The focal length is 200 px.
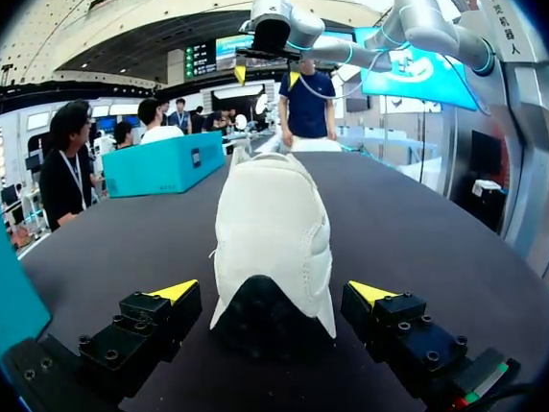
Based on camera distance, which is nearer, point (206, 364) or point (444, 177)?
point (206, 364)

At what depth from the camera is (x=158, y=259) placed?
21.7 centimetres

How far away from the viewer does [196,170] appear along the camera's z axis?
0.54 meters

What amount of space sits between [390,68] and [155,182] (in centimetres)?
90.4

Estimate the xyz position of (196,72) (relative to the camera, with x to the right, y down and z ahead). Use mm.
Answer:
(-2850, -4885, 5861)

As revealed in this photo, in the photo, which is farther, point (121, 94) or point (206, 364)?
point (121, 94)

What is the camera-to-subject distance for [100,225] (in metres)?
0.31

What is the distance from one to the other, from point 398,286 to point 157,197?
20.29 inches

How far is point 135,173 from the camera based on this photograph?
0.45 m

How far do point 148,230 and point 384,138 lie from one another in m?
2.16

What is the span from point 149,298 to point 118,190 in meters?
0.58

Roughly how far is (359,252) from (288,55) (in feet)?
1.27

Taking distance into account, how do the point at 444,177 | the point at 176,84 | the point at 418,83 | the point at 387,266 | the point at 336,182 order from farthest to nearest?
the point at 176,84
the point at 444,177
the point at 418,83
the point at 336,182
the point at 387,266

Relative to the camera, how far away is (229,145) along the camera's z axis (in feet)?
7.20

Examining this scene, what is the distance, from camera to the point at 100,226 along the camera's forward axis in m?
0.30

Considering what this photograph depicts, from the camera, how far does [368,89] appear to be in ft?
4.29

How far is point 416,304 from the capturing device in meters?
0.06

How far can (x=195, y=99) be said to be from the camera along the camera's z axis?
255.45 inches

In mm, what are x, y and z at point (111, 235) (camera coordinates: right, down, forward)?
(-284, 52, 269)

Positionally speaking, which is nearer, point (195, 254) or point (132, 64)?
point (195, 254)

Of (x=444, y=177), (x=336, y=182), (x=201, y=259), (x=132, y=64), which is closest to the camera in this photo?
(x=201, y=259)

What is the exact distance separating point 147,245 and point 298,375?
0.834ft

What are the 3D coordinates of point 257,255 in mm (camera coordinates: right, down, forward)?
(-8, 23, 91)
